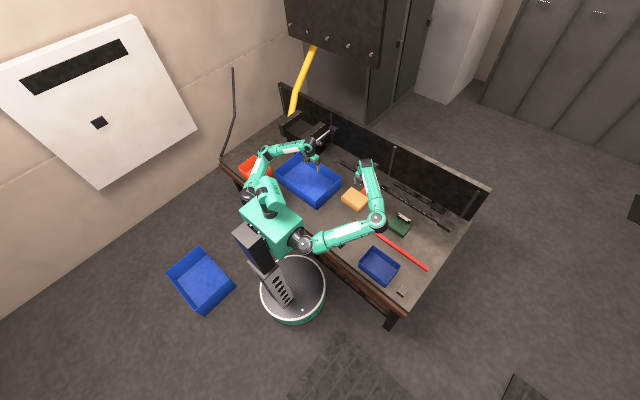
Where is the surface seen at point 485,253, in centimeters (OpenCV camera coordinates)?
(163.0, 52.7, 272.0)

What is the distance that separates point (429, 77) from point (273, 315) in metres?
3.746

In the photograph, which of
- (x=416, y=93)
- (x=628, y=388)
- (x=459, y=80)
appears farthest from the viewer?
(x=416, y=93)

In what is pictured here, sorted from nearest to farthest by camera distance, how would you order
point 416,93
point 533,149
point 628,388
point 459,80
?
point 628,388 < point 533,149 < point 459,80 < point 416,93

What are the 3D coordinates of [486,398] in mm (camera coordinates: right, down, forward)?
(1248, 1488, 2070)

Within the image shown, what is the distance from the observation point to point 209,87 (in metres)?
2.970

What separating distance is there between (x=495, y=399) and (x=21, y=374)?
3883 mm

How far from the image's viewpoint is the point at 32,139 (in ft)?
7.058

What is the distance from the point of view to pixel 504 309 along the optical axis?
2.416 meters

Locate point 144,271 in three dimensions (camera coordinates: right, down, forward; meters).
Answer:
(-1.809, 0.737, 2.847)

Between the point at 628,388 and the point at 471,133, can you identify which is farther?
the point at 471,133

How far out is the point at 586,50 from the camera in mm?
2902

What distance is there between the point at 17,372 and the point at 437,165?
3.840 meters

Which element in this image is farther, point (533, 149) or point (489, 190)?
point (533, 149)

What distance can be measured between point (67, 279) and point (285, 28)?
365.0 cm

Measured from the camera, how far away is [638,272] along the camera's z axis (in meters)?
2.522

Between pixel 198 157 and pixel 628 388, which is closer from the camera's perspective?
pixel 628 388

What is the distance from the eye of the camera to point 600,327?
2289 millimetres

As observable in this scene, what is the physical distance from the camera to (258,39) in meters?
3.131

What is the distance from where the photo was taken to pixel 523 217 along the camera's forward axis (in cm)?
292.1

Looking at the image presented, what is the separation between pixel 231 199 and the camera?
3314mm

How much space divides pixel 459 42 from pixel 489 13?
0.446 meters

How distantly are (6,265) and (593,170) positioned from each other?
19.939 ft
